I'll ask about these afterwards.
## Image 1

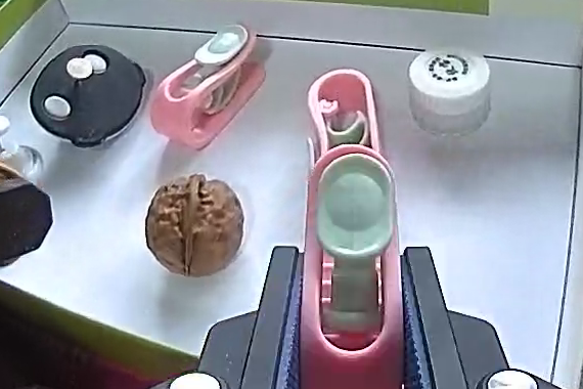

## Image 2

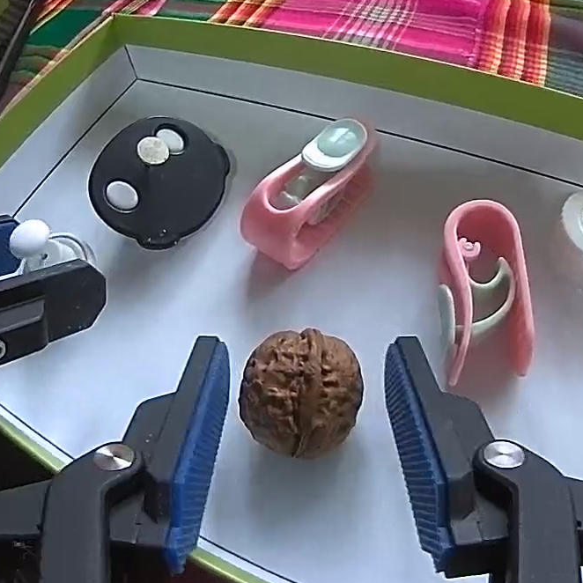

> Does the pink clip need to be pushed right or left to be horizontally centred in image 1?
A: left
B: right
B
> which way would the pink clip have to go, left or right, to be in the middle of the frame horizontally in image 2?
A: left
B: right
A
